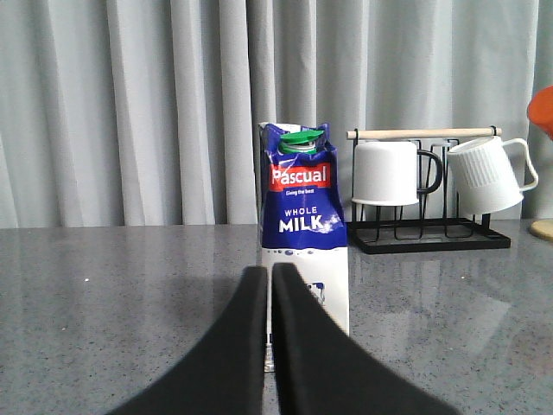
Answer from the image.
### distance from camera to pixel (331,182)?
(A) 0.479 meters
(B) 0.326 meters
B

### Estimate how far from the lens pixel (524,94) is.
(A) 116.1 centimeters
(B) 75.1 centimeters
B

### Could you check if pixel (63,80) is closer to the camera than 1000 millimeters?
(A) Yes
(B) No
A

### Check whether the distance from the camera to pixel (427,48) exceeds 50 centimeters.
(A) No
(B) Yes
B

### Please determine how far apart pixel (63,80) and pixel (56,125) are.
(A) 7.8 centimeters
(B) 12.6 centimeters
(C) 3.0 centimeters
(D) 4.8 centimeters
A

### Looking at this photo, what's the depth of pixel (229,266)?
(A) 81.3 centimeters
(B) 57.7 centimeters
B

